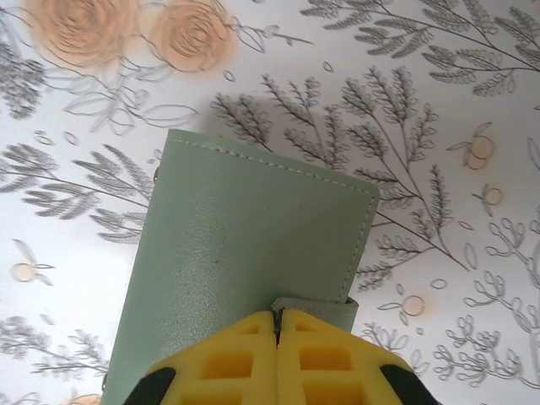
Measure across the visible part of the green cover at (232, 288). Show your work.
Physical size ≈ 7.4 cm
Opposite edges: (134, 264), (352, 319)
Size in the image = √((352 - 134)² + (319 - 264)²) = 225 px
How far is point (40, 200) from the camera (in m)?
0.13
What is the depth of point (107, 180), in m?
0.13
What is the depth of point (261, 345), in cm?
7.0
